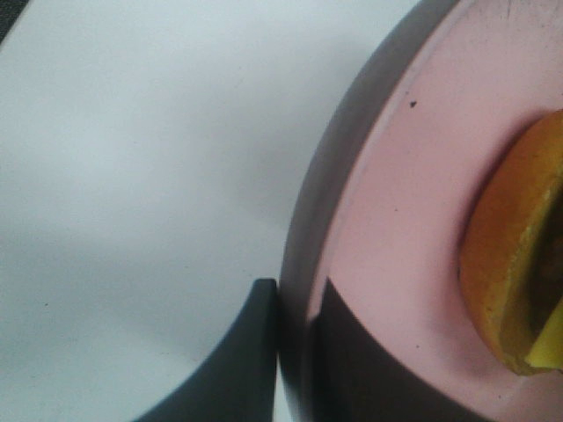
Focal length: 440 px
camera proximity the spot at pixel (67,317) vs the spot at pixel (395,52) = The spot at pixel (395,52).
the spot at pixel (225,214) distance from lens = 24.3 centimeters.
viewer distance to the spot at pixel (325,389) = 8.4 centimeters.
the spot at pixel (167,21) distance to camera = 19.7 centimeters.
